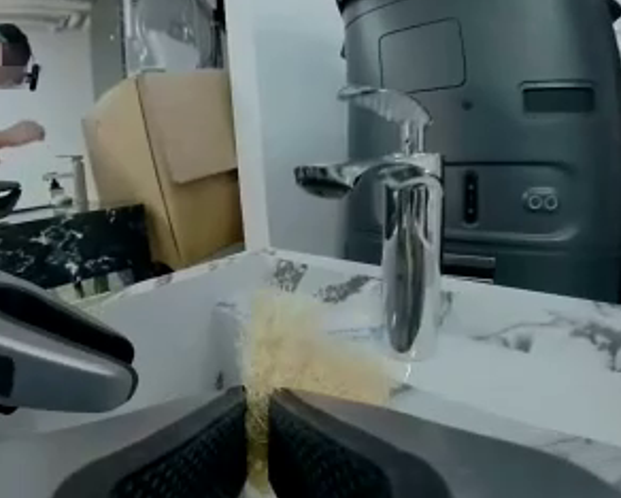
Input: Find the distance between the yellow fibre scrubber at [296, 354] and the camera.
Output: ~4.6 in.
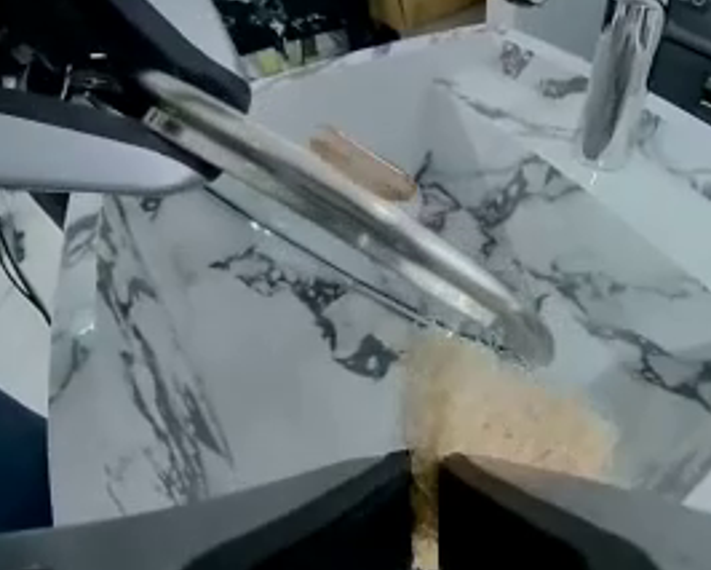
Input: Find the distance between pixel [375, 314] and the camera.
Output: ~14.9 in.
